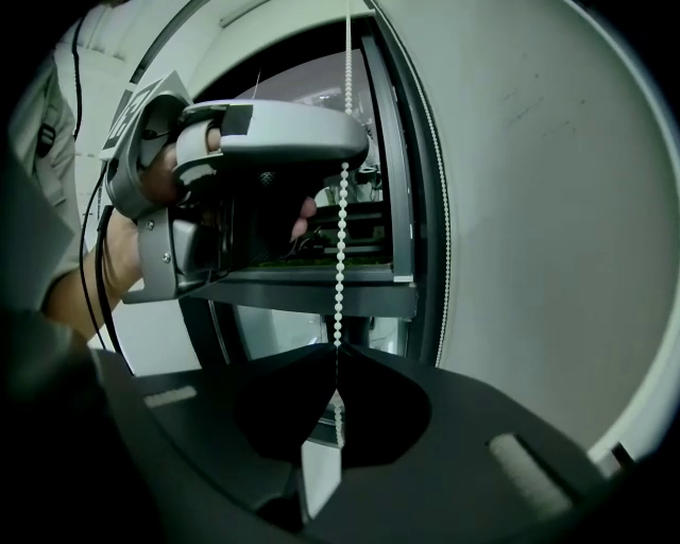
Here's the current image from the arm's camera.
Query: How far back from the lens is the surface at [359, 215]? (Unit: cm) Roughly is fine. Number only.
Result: 90
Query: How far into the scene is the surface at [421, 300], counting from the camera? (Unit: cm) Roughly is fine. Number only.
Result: 25
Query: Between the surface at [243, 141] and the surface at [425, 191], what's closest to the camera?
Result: surface at [243, 141]
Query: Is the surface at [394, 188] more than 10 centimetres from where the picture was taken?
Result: Yes
